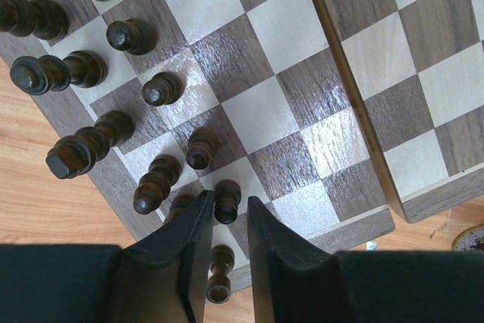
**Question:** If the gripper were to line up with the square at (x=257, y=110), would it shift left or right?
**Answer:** Right

